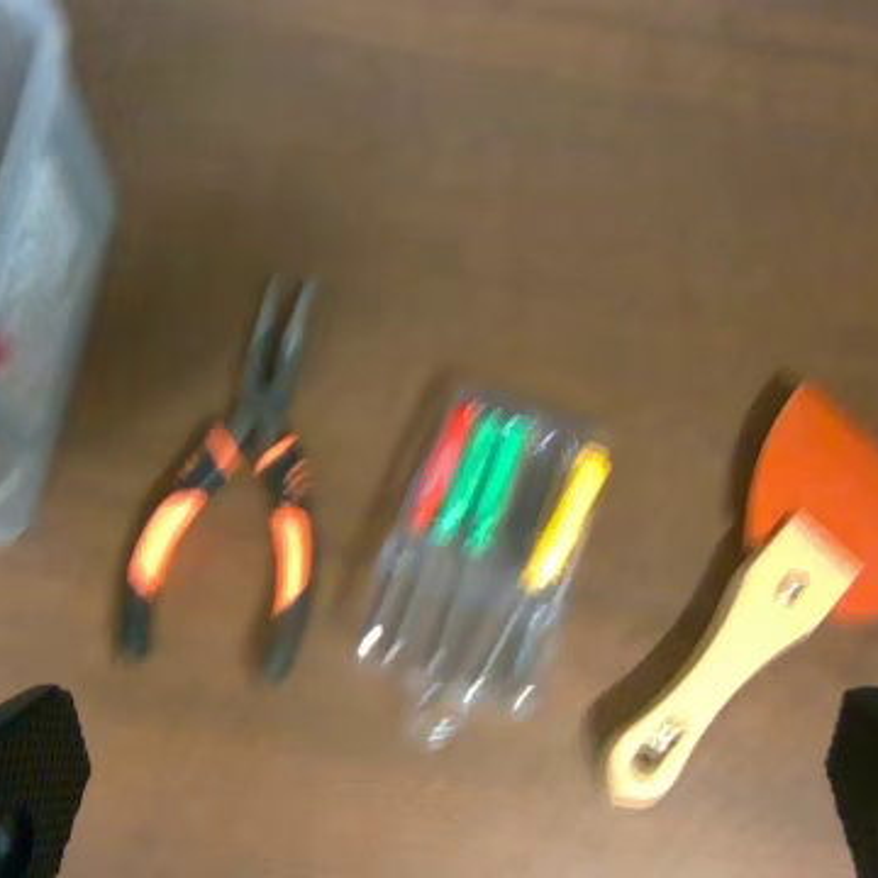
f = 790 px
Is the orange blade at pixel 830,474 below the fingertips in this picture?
No.
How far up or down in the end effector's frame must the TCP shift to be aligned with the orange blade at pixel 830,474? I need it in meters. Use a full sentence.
In the gripper's own frame, the vertical correction needed to align with the orange blade at pixel 830,474 is 0.079 m down.
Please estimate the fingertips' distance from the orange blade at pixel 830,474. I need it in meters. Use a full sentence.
The straight-line distance between the gripper tips and the orange blade at pixel 830,474 is 0.282 m.
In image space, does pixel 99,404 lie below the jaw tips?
No.
